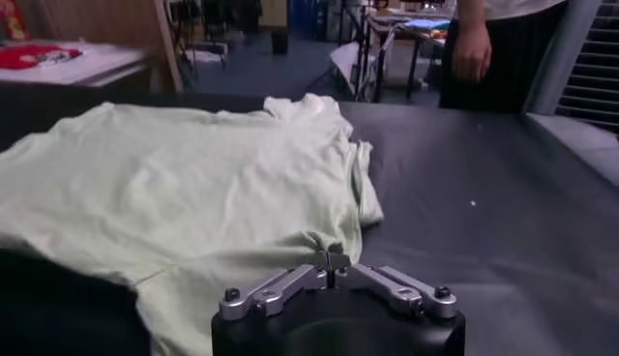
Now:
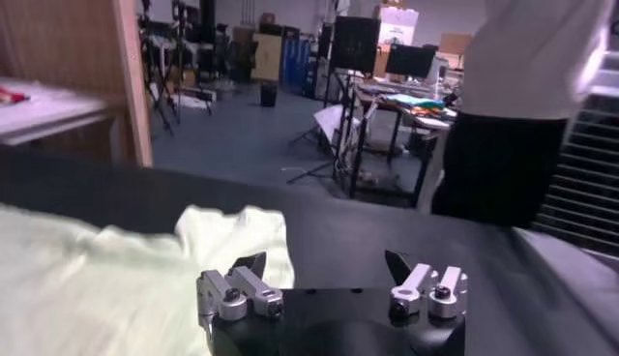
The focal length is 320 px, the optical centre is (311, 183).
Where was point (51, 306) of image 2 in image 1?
[179, 170]
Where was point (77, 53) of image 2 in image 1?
[105, 10]
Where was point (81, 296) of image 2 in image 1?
[196, 165]
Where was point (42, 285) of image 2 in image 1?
[167, 161]
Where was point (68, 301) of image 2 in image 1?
[188, 168]
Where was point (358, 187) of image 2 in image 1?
hidden
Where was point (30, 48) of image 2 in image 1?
[63, 10]
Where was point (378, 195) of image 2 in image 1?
hidden
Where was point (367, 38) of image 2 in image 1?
out of view
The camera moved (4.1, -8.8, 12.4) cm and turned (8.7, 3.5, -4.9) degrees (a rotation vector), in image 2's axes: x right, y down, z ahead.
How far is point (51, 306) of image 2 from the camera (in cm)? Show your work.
Same point in image 1: (179, 170)
Lens distortion: small
Corrected for the turn = (179, 170) rotated by (-8.7, -3.5, 4.9) degrees = (155, 207)
Shift in x = 155 − 51 = 104 px
Pixels from centre = 155 − 311 = -156 px
Depth = (focal length × move right − pixels from centre × move ahead) / shift = (320 × 4.1 − (-156) × 12.4) / 104 = (1312 − (-1934.4)) / 104 = 3246.4 / 104 = 31.2 cm
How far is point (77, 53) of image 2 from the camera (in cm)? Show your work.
Same point in image 1: (105, 10)
Lens distortion: small
Corrected for the turn = (105, 10) rotated by (-8.7, -3.5, 4.9) degrees = (106, 46)
Shift in x = 106 − 77 = 29 px
Pixels from centre = 106 − 311 = -205 px
Depth = (focal length × move right − pixels from centre × move ahead) / shift = (320 × 4.1 − (-205) × 12.4) / 29 = (1312 − (-2542)) / 29 = 3854 / 29 = 132.9 cm
